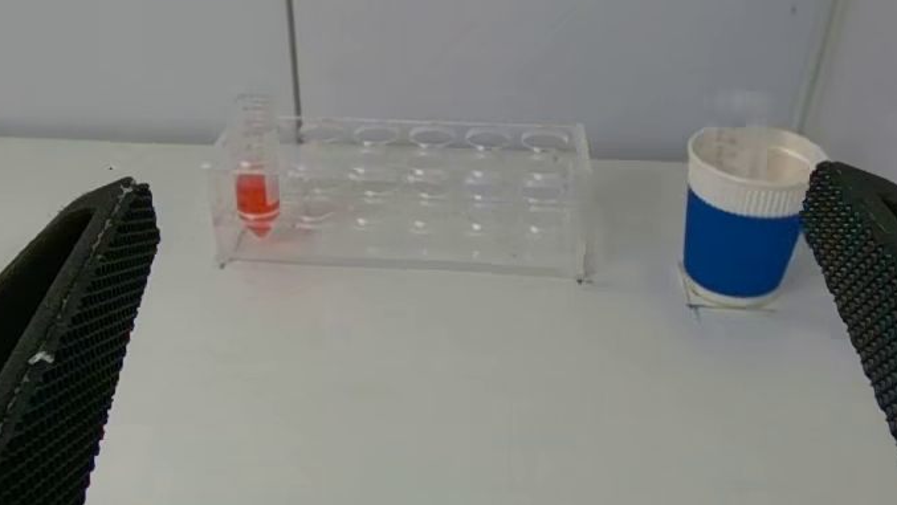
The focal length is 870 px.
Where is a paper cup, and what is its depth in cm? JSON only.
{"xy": [745, 191], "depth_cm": 46.5}
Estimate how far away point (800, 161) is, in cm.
48.2
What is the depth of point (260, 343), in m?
0.487
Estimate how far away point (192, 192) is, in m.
0.635
